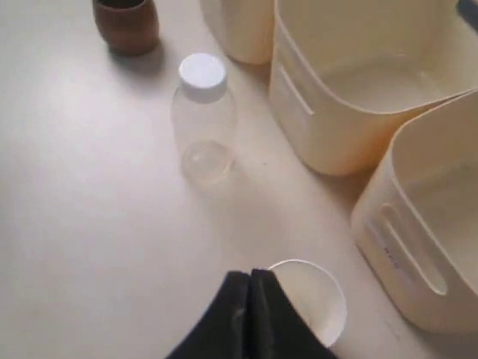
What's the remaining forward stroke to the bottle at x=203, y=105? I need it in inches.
Roughly 9.8 inches
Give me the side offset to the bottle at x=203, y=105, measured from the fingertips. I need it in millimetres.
37 millimetres left
